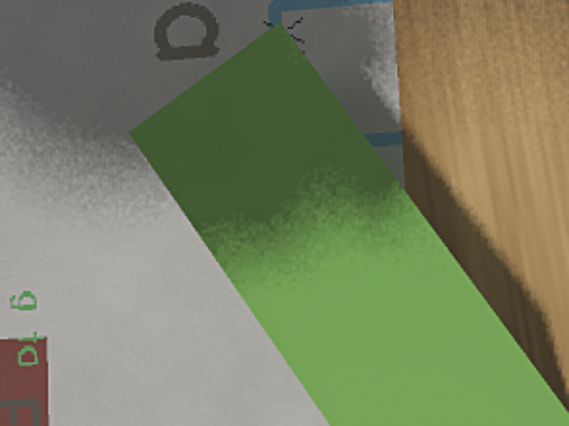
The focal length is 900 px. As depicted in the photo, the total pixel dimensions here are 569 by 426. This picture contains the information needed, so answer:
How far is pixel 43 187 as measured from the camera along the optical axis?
10.52 inches

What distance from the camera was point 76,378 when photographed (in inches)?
10.21

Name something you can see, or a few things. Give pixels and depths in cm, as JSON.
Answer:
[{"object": "block", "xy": [373, 313], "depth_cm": 19.8}]

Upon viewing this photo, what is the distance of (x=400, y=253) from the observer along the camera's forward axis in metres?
0.198

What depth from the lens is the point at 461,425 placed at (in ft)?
0.629

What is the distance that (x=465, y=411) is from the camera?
19.2 centimetres
